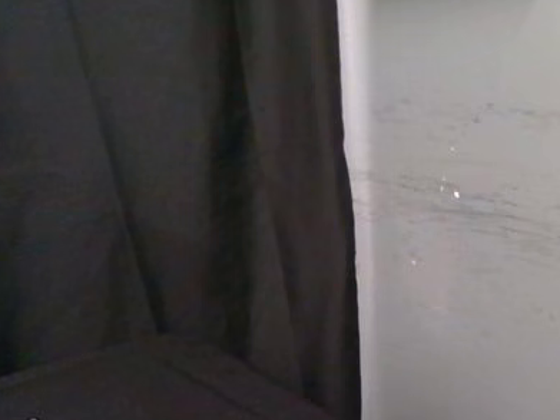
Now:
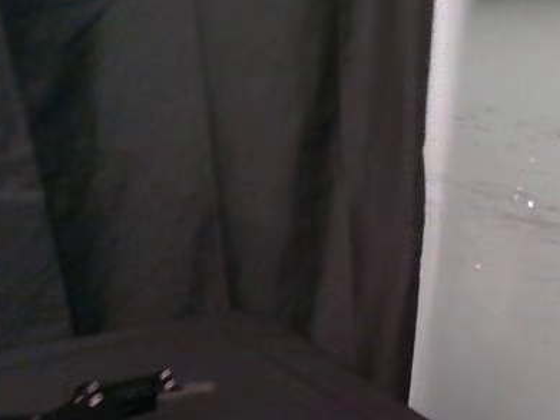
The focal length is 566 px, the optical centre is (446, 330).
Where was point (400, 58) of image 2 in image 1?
[307, 54]
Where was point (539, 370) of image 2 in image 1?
[484, 363]
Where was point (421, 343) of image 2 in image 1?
[368, 346]
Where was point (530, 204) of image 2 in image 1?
[456, 194]
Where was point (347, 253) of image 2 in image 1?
[277, 261]
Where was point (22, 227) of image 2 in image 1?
out of view
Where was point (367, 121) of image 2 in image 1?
[280, 123]
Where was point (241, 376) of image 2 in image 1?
[162, 403]
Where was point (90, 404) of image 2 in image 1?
out of view
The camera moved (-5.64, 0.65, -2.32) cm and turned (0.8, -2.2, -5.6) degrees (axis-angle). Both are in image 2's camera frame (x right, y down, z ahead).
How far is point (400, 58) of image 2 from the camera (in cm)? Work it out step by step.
Same point in image 1: (307, 54)
Lens distortion: small
With the camera's turn undone = (307, 54) rotated by (-0.8, 2.2, 5.6) degrees = (357, 55)
Disparity in x = 357 - 400 = -43 px
Pixels from centre = 357 - 446 = -89 px
Depth = (focal length * move right - pixels from centre * move ahead) / disparity = (566 * (-5.64) - (-89) * (-2.32)) / (-43) = (-3192.24 - 206.48) / (-43) = -3398.72 / (-43) = 79.0 cm
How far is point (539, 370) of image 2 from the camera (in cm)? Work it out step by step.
Same point in image 1: (484, 363)
Lens distortion: small
With the camera's turn undone = (484, 363) rotated by (-0.8, 2.2, 5.6) degrees = (502, 376)
Disparity in x = 502 - 539 = -37 px
Pixels from centre = 502 - 446 = 56 px
Depth = (focal length * move right - pixels from centre * move ahead) / disparity = (566 * (-5.64) - 56 * (-2.32)) / (-37) = (-3192.24 - (-129.92)) / (-37) = -3062.32 / (-37) = 82.8 cm
